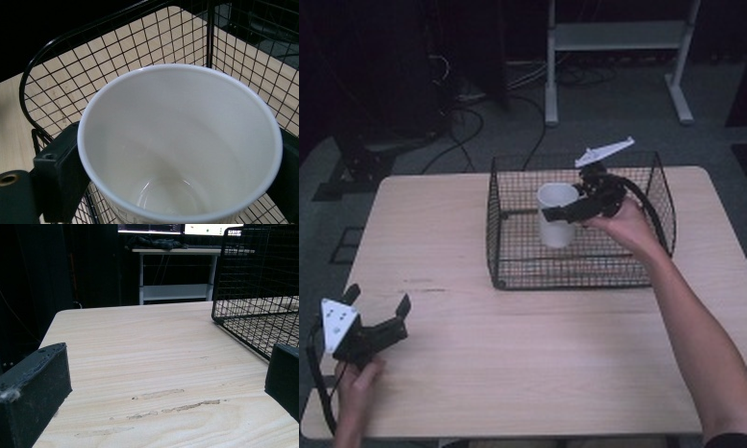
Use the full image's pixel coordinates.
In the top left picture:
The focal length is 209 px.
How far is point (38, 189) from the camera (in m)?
0.066
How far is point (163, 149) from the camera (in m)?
0.117
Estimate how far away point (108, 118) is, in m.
0.084
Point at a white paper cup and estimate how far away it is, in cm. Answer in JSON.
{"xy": [178, 159], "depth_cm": 12.1}
